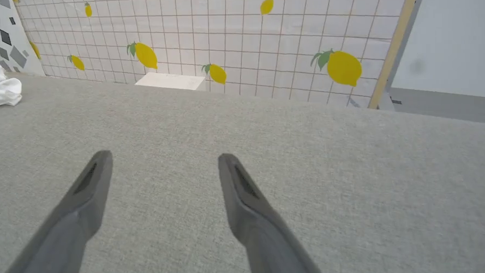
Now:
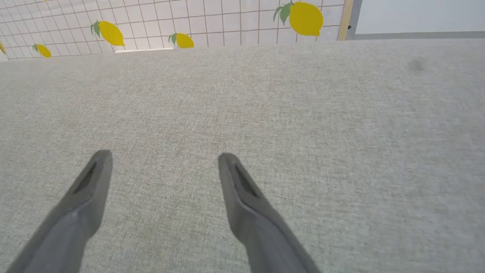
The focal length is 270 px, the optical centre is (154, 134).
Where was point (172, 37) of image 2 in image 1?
[205, 67]
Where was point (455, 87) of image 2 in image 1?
out of view
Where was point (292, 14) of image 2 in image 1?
[330, 62]
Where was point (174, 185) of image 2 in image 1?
[232, 262]
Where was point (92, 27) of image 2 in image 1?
[128, 47]
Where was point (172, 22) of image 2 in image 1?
[207, 53]
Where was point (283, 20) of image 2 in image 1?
[320, 66]
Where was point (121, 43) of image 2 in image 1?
[154, 66]
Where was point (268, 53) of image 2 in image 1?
[322, 119]
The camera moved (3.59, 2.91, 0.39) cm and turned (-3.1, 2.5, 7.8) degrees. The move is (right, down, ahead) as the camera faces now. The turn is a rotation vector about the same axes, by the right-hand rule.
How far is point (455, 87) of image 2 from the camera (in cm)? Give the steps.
In image 1: out of view, so can't triangulate
Depth ~ 17.5 cm
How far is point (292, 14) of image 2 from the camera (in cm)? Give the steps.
In image 1: (330, 62)
Lens distortion: small
With the camera's turn undone = (330, 62) rotated by (3.1, -2.5, -7.8) degrees = (305, 26)
Shift in x = 305 - 292 = 13 px
Pixels from centre = 305 - 154 = 151 px
Depth = (focal length * move right - pixels from centre * move ahead) / shift = (270 * 3.59 - 151 * 0.39) / 13 = (969.3 - 58.89) / 13 = 910.41 / 13 = 70.0 cm
